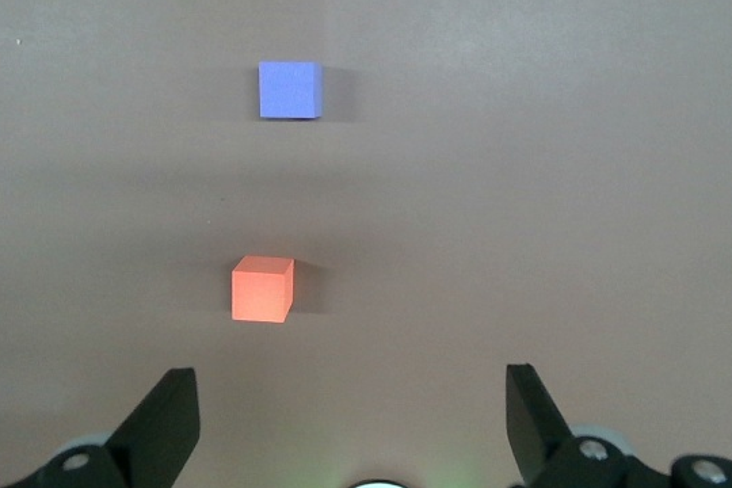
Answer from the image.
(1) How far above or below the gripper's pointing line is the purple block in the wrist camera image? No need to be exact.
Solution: up by 5 inches
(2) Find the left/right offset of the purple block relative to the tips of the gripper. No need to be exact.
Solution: left by 4 inches
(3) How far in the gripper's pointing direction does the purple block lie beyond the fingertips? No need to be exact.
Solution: roughly 17 inches
